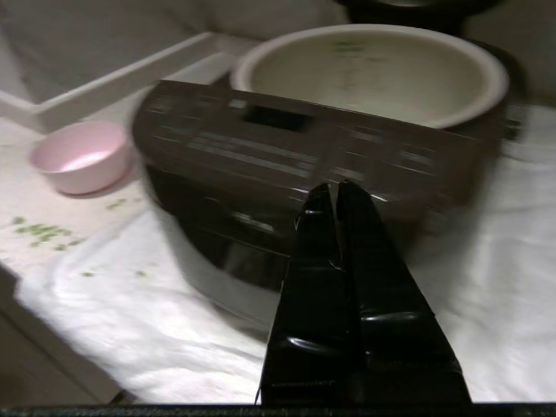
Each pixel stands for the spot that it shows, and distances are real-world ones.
> Point (437, 20) and point (131, 251): distance? Use a full sentence.
Taking depth into account, point (437, 20) and point (131, 251) are 410 mm apart.
> Can you tell me whether point (111, 113) or point (38, 146) is closer to the camera? Use a full sentence.
Out of point (111, 113) and point (38, 146), closest to the camera is point (38, 146).
> Estimate how far from the lens point (56, 207) is. Use a full sentence.
From the lens, point (56, 207) is about 488 mm away.
> I'd like to know the distance between point (111, 113) and point (38, 146). Use a full sentence.
The Euclidean distance from point (111, 113) to point (38, 146) measures 168 mm.
> How far into the scene is point (437, 20), counting from the camera? Use a full sentence.
The distance between the lens and point (437, 20) is 389 mm.
> Along the viewing direction, how far away is point (128, 277)? Use a full sentence.
Point (128, 277) lies at roughly 388 mm from the camera.
> Estimate the distance between the camera and point (131, 251). Use a full sentence.
Measured from the camera, point (131, 251) is 412 mm away.
